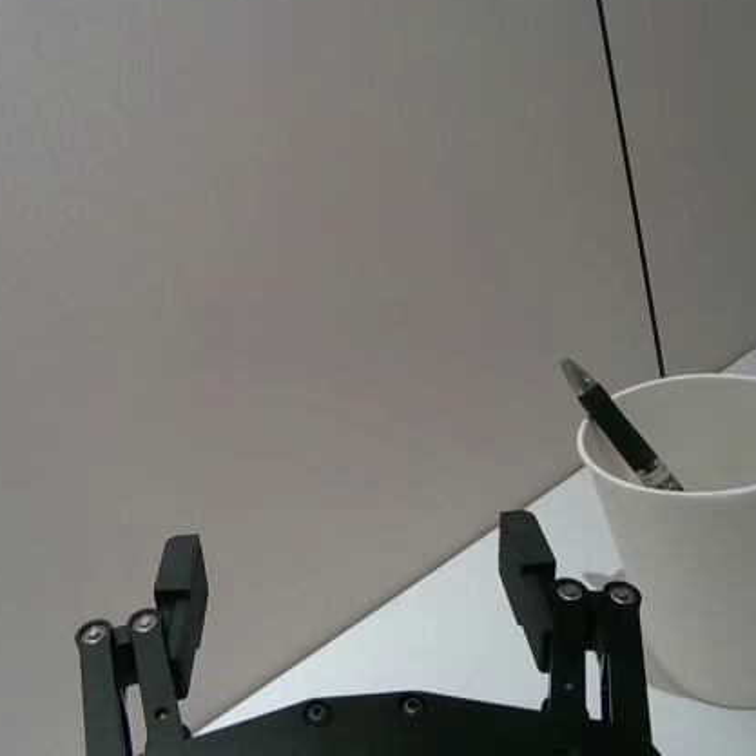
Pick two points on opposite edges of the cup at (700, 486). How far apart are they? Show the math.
Real size ≈ 13.1 cm
Opposite edges: (687, 691), (708, 374)
Size in the image = √((708 − 687)² + (691 − 374)²) = 318 px
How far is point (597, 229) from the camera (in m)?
0.45
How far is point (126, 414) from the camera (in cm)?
32.2
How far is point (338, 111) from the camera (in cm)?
35.6
